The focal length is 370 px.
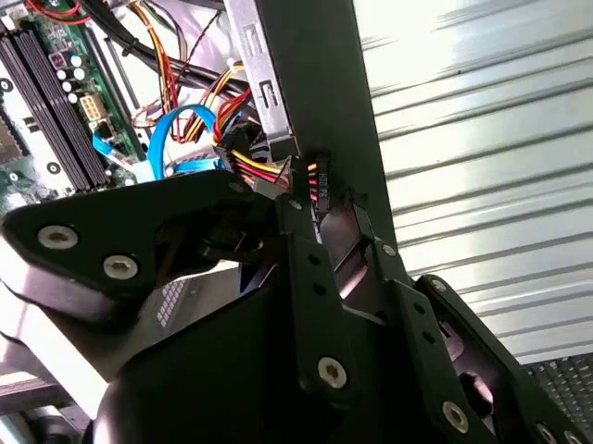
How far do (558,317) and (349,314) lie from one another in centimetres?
46.3

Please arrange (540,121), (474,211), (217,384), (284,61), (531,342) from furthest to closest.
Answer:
(531,342)
(474,211)
(540,121)
(284,61)
(217,384)

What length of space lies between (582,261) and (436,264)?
15.9cm

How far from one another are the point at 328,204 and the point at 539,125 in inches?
11.18

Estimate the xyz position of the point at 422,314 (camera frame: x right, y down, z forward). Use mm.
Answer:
(32, 24, 91)

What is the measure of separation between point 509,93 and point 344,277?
0.950 ft

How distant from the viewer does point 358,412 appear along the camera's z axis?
0.220 feet

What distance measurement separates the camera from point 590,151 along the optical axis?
1.126 feet

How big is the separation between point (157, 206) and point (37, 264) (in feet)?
0.097

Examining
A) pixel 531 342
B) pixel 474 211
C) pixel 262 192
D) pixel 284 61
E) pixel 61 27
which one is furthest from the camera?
pixel 531 342

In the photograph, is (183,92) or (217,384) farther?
(183,92)

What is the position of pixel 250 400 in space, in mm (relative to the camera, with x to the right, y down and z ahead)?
(-7, 30, 60)

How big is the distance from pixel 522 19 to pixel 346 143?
0.243 metres

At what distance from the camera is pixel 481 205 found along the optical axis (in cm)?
37.0

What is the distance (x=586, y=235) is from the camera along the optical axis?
1.259 ft

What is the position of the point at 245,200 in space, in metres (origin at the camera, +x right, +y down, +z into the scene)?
(-0.015, -0.006, 0.109)

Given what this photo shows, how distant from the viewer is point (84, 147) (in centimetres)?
32.2

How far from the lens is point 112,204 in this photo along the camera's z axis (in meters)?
0.081

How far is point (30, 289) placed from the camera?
6.4 centimetres

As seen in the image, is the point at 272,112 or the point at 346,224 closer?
the point at 346,224

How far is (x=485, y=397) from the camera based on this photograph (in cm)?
9.1

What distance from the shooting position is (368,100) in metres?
0.158

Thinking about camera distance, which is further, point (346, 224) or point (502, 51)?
point (502, 51)
